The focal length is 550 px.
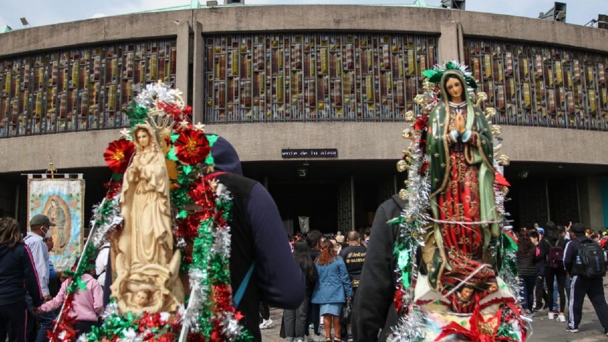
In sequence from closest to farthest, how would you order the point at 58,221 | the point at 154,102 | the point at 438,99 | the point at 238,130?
the point at 154,102
the point at 438,99
the point at 58,221
the point at 238,130

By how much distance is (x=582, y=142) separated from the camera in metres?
23.7

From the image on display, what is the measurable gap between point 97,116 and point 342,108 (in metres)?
10.2

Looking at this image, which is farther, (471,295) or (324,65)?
(324,65)

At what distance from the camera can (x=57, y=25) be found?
77.9ft

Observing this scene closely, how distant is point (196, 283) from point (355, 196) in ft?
86.2

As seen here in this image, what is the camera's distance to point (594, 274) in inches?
382

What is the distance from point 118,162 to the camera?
305cm

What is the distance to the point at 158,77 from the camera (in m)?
22.7

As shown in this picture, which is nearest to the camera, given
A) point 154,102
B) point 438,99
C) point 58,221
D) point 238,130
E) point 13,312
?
point 154,102

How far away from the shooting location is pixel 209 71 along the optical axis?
22.7m

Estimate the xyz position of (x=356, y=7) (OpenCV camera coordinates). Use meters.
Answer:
(2.15, -6.65, 22.46)

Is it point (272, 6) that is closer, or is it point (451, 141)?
point (451, 141)

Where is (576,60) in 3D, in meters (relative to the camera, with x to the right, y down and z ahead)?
(12.13, -4.90, 24.60)

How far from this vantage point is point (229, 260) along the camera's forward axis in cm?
290

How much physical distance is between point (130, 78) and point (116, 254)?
850 inches

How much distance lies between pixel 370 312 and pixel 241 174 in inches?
45.0

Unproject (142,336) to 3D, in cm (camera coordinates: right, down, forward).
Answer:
(-79, 80, 269)

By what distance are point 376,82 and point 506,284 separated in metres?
19.7

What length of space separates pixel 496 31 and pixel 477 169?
2181 cm

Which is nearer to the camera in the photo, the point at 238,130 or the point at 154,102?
the point at 154,102

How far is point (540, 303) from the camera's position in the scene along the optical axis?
1319 cm

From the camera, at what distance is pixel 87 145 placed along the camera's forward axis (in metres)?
22.6
